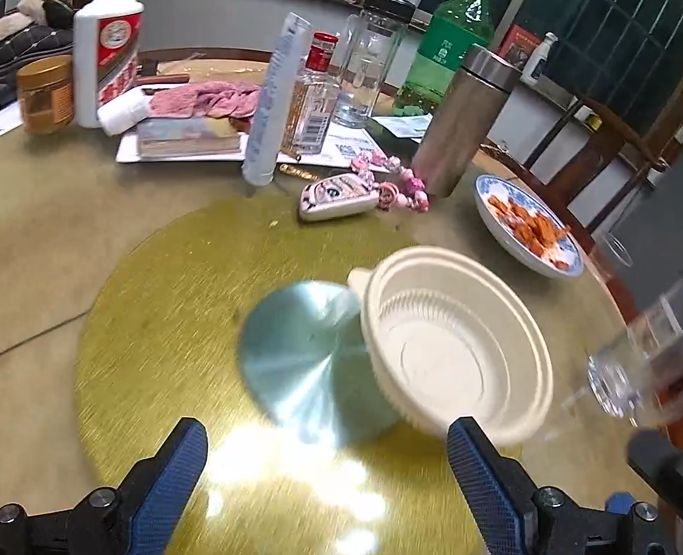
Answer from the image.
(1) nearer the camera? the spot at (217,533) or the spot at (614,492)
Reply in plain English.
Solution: The spot at (217,533).
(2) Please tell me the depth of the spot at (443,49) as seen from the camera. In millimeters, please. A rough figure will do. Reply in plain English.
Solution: Looks like 487 millimeters.
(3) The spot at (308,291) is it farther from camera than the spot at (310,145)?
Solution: no
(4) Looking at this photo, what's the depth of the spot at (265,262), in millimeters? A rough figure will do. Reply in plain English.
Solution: 275 millimeters, roughly.
